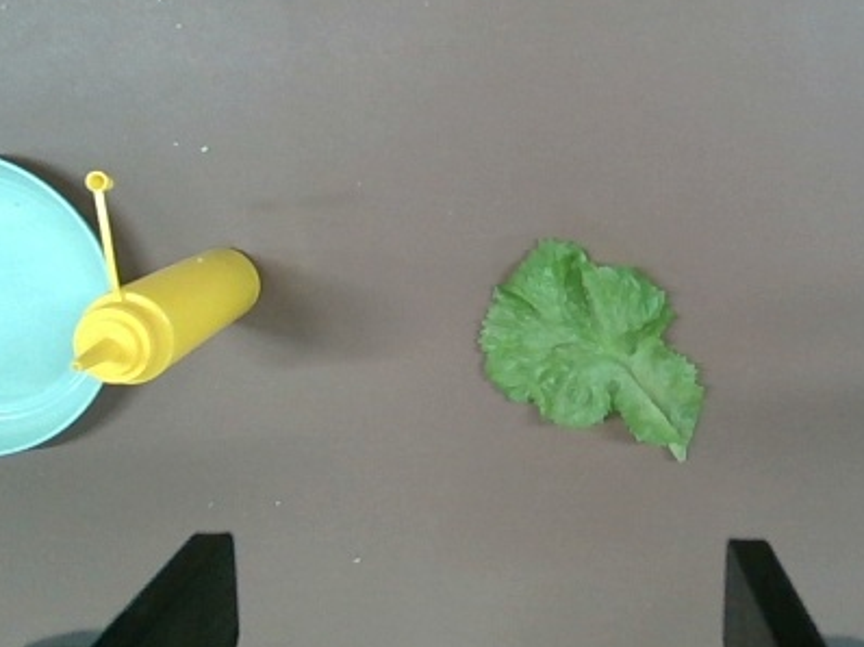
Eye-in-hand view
Prompt: Before the grasp: does the lettuce leaf fit within a 19 cm grip aperture?
(A) No (B) Yes
Response: (B) Yes

Prompt: Determine the distance from the yellow squeeze bottle seen at (155,320) to the lettuce leaf seen at (574,326).
(A) 37.2 cm (B) 56.0 cm (C) 24.8 cm
Response: (C) 24.8 cm

